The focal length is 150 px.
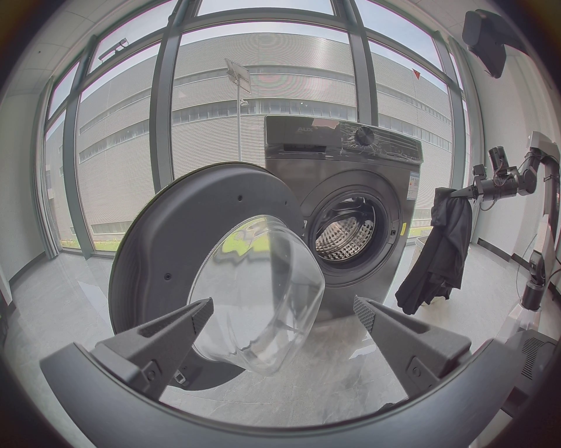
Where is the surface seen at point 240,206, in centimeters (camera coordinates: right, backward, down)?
(-5.4, -20.0, -2.3)

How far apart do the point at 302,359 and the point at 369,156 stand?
77.3cm

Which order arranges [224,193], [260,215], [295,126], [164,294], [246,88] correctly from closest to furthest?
[164,294]
[224,193]
[260,215]
[295,126]
[246,88]

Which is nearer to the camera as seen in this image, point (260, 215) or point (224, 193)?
point (224, 193)

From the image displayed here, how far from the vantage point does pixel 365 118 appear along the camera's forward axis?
85.0 centimetres

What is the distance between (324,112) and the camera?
2.978 ft

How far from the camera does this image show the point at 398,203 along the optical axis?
470 mm

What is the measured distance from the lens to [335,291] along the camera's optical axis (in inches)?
22.57

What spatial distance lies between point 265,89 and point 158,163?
884mm

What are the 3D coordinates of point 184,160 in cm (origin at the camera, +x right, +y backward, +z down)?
(-68.9, -93.0, -45.1)

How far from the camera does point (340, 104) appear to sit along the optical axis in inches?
35.16

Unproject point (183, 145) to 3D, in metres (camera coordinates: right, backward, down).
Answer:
(-0.696, -0.897, -0.564)

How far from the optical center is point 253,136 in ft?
3.047

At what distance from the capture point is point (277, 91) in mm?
847

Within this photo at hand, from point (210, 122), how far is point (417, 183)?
4.035ft

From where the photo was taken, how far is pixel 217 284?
0.596ft

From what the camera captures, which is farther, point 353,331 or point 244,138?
point 244,138

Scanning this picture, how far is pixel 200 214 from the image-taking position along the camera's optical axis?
15.0cm

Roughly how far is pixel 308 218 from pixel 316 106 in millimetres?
941

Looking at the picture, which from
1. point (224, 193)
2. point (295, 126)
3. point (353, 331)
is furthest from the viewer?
point (353, 331)

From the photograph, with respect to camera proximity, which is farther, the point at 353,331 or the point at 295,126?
the point at 353,331

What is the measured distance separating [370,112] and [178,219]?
4.012ft

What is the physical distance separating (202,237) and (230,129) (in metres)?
1.031
